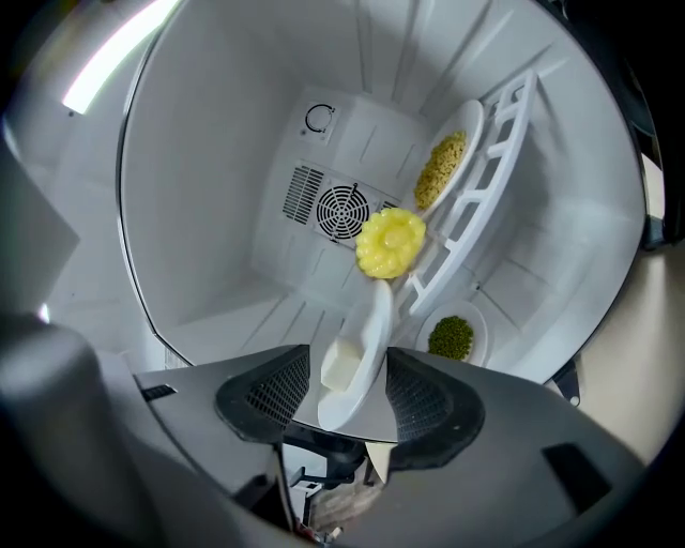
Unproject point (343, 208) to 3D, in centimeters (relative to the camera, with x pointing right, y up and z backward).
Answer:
(-0.1, 9.3, -23.0)

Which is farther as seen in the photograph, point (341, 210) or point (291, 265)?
point (291, 265)

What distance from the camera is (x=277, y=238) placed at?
27.2 cm

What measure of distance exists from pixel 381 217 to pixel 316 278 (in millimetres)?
217

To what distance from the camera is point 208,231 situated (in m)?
0.163

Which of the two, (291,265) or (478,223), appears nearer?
(478,223)

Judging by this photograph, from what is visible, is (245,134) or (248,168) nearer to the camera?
(245,134)

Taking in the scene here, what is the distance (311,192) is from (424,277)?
209mm

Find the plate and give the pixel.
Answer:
(363, 344)

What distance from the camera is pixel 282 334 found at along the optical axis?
0.222m

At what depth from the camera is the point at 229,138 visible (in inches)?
4.89

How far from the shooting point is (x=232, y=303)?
0.223 meters

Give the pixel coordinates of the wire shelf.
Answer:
(471, 224)

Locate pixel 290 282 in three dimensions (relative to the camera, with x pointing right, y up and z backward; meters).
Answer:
(-0.103, -0.021, -0.303)

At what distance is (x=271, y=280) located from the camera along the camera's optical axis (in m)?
0.298

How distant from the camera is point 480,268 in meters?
0.221

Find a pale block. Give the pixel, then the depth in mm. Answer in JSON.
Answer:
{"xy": [341, 364], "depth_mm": 125}

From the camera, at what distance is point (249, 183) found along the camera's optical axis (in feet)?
0.644

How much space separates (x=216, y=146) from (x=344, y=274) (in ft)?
0.835

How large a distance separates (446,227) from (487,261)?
0.201 metres
